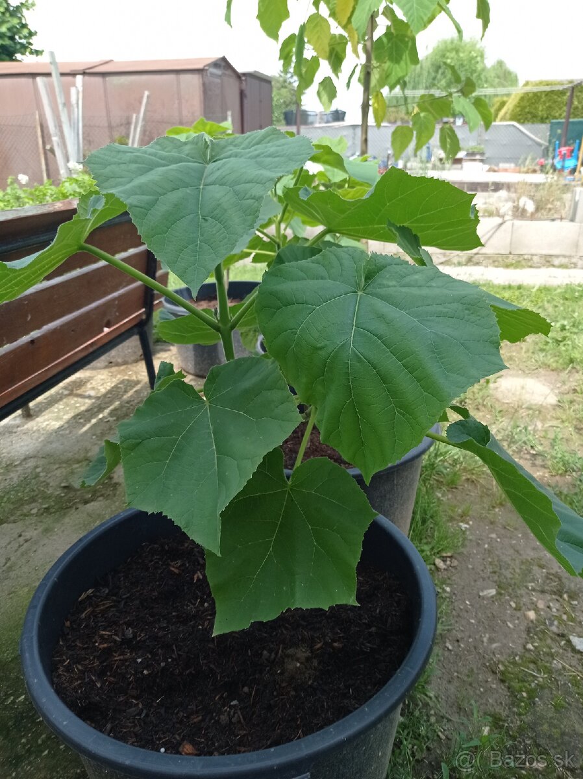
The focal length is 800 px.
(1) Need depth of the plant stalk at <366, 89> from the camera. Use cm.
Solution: Depth: 252.4 cm.
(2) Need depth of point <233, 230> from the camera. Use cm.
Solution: Depth: 123.2 cm.
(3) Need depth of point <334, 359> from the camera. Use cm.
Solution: Depth: 129.0 cm.
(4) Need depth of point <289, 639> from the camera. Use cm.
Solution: Depth: 164.5 cm.
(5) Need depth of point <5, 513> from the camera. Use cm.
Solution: Depth: 253.8 cm.
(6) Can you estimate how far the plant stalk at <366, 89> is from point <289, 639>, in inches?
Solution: Roughly 67.5 in in a straight line.
